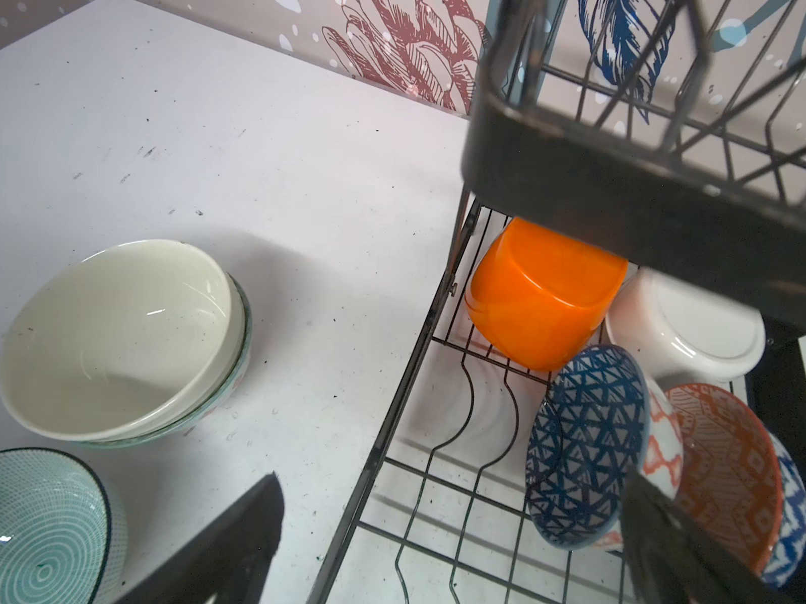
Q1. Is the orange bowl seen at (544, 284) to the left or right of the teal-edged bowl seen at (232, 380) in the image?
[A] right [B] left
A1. A

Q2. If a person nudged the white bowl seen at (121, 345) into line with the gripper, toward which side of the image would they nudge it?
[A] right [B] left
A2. A

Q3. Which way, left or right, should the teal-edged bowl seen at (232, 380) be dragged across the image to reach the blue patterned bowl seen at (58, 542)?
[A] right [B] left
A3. B

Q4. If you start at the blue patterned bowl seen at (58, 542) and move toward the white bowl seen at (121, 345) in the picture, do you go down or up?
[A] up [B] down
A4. A

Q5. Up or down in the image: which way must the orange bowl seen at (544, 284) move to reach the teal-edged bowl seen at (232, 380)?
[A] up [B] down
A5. B

